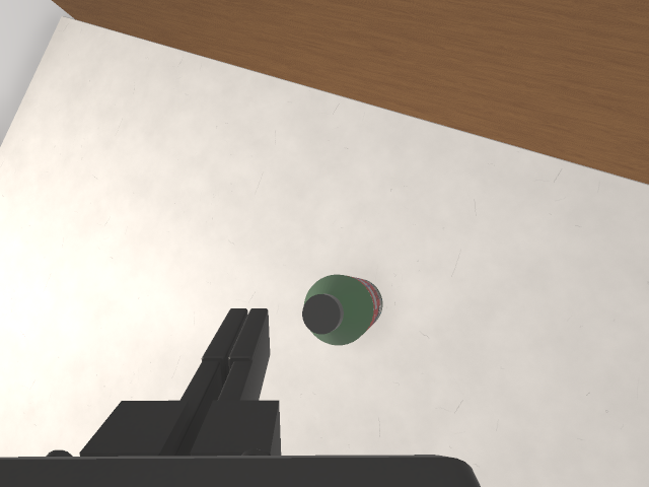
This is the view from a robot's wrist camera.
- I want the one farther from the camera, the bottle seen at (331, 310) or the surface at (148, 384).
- The surface at (148, 384)
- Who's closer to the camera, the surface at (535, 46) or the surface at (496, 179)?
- The surface at (496, 179)
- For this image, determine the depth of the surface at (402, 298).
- 41.4 centimeters
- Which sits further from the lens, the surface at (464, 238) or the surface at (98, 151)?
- The surface at (98, 151)
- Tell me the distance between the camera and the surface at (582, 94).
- 110.4 centimeters
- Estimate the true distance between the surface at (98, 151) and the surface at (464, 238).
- 61.5 centimeters
